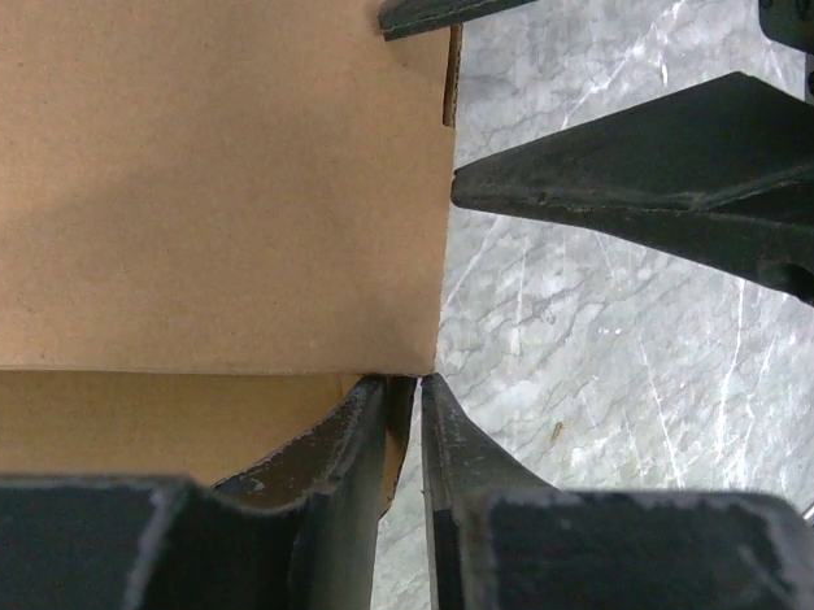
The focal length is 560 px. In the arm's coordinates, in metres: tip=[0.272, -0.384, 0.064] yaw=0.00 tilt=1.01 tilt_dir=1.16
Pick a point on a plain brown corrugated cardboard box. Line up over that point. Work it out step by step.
Plain brown corrugated cardboard box: at (166, 162)
Spot straight below the gripper: (404, 380)
Error right in the image ≈ -0.060 m
Error up in the image ≈ 0.045 m
Image right, in the arm's axes = (cos(yaw), sin(yaw)) = (cos(0.00), sin(0.00)) = (1.000, 0.000)
Image up, in the arm's axes = (-sin(yaw), cos(yaw)) = (0.000, 1.000)
Move = error right · image right + error up · image up = -0.060 · (1.000, 0.000) + 0.045 · (0.000, 1.000) = (-0.060, 0.045) m
Goal = tip + move = (0.272, -0.384) + (-0.060, 0.045) = (0.212, -0.339) m
Length of the move = √((-0.060)² + 0.045²) = 0.075 m
Lined up before moving (within 0.02 m)? 0.075 ≥ 0.02, so no
